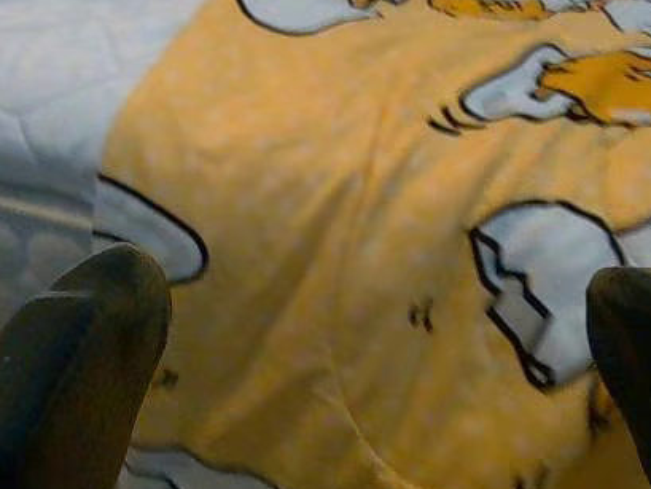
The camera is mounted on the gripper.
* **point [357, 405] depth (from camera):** 45 cm.
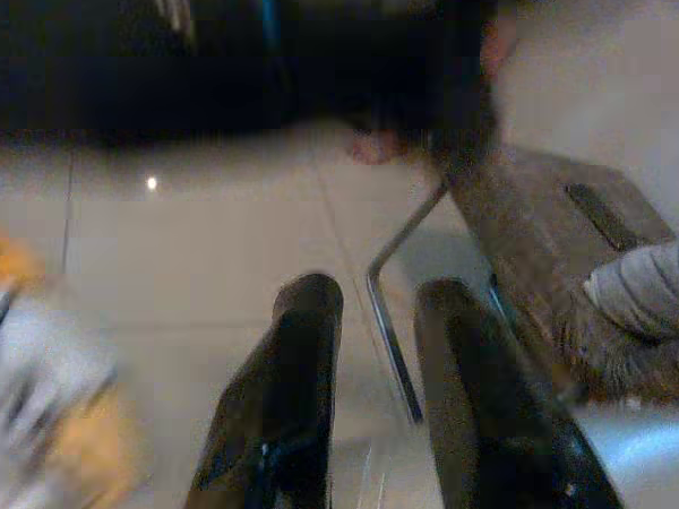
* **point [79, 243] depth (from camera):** 83 cm.
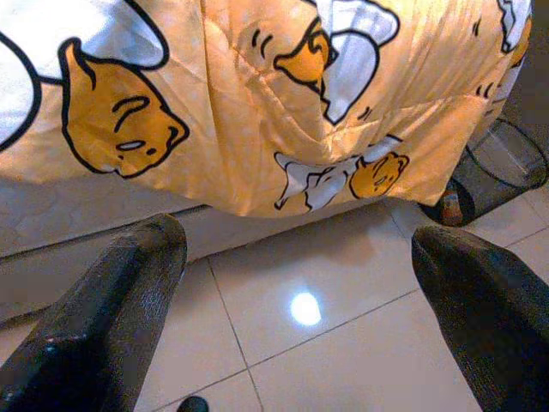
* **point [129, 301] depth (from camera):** 7 cm.
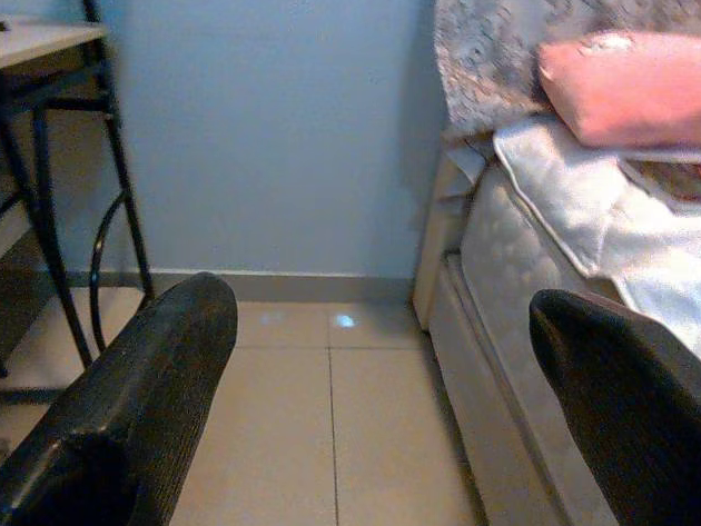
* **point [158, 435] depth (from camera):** 7 cm.
